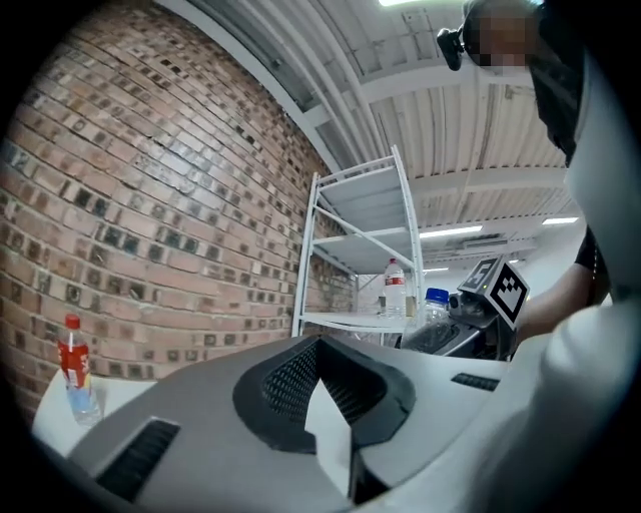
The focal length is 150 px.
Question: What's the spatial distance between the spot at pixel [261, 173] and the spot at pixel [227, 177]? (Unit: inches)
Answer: roughly 8.2 inches

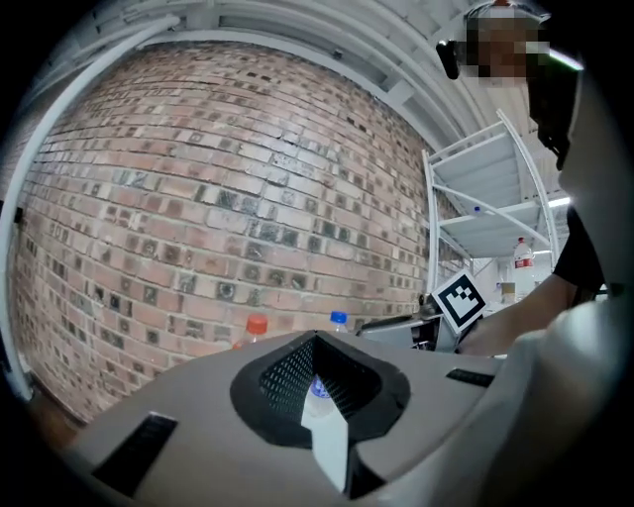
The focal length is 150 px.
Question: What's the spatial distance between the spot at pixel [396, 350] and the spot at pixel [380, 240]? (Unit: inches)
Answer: roughly 22.9 inches

